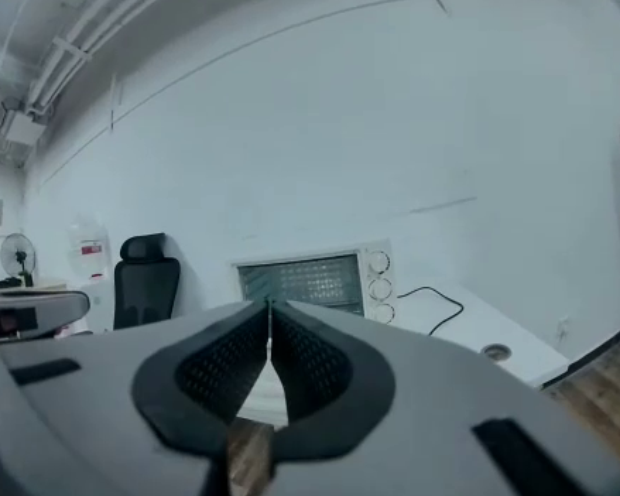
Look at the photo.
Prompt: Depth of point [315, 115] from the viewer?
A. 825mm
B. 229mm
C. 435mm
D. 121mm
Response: A

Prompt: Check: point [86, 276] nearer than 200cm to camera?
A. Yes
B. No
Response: A

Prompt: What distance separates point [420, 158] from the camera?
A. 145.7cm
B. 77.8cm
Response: B

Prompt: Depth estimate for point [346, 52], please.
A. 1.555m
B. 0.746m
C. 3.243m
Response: B

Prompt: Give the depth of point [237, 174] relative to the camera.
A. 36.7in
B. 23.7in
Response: A

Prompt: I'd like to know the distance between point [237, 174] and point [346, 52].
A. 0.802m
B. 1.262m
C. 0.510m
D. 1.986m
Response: A

